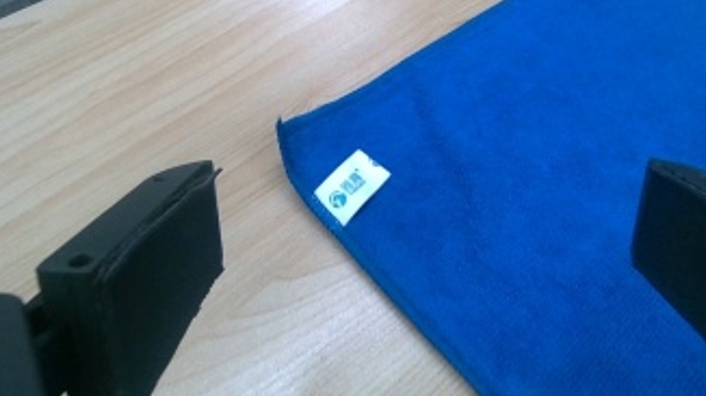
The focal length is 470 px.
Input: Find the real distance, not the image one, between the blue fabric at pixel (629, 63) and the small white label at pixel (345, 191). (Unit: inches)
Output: From the blue fabric at pixel (629, 63) to the small white label at pixel (345, 191) it is 7.1in.
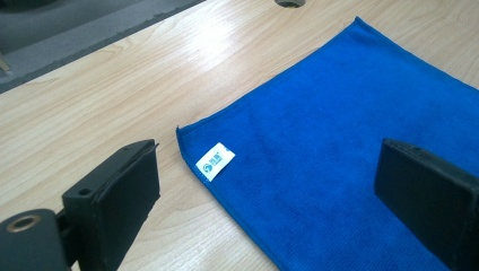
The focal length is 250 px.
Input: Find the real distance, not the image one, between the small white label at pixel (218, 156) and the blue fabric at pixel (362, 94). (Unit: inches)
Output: From the small white label at pixel (218, 156) to the blue fabric at pixel (362, 94) it is 6.9in.
